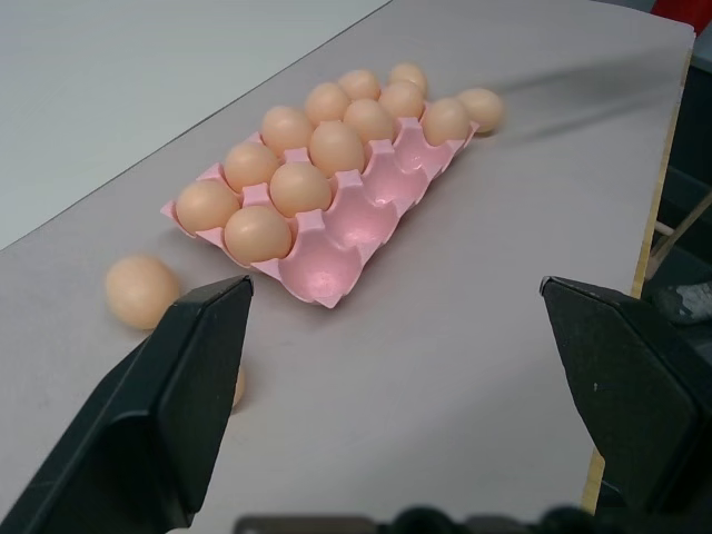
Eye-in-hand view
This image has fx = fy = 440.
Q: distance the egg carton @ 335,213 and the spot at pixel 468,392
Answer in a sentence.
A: Taking depth into account, the egg carton @ 335,213 and the spot at pixel 468,392 are 13.9 cm apart.
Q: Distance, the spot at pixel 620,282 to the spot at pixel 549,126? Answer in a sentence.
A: The real-world distance between the spot at pixel 620,282 and the spot at pixel 549,126 is approximately 17.6 cm.
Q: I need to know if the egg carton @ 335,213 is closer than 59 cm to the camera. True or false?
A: true
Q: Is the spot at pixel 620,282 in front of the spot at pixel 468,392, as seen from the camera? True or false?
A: false
